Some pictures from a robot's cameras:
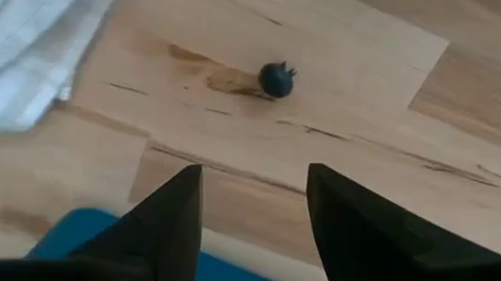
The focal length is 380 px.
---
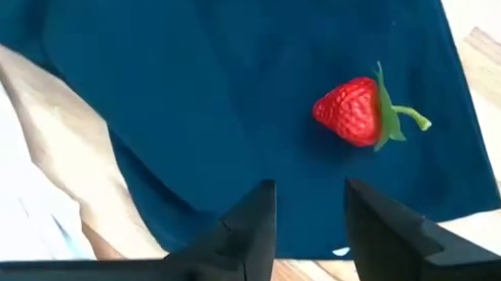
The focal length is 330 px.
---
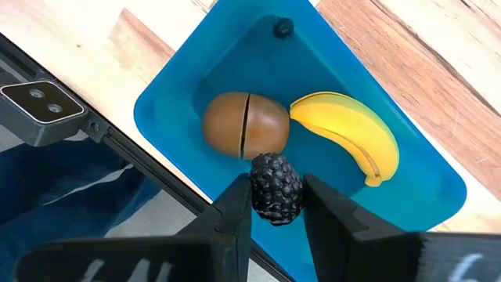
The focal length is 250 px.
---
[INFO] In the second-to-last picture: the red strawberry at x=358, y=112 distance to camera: 14.5 centimeters
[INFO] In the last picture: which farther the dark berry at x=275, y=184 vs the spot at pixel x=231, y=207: the dark berry at x=275, y=184
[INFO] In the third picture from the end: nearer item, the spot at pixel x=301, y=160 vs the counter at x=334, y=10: the counter at x=334, y=10
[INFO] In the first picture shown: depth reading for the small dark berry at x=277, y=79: 15.3 centimeters
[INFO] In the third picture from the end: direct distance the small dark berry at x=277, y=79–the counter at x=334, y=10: 3.6 centimeters
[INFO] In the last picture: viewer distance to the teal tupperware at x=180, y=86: 19.2 centimeters
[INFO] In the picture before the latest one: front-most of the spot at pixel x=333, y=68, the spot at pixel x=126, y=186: the spot at pixel x=333, y=68
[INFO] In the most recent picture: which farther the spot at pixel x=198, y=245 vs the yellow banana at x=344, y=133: the yellow banana at x=344, y=133
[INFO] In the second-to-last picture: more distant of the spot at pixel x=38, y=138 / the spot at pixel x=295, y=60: the spot at pixel x=38, y=138
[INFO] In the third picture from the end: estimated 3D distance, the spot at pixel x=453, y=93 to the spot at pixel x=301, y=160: 7.2 centimeters
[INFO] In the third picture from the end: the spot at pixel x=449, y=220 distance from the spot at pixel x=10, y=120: 21.5 centimeters
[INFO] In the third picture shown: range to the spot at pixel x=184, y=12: 20.2 centimeters
